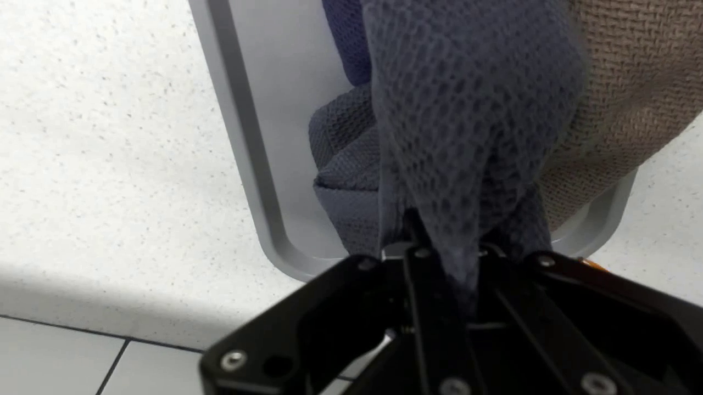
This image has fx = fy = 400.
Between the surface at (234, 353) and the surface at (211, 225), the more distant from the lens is the surface at (211, 225).
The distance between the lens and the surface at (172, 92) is 294 millimeters.
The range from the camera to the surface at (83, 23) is 267 millimeters.
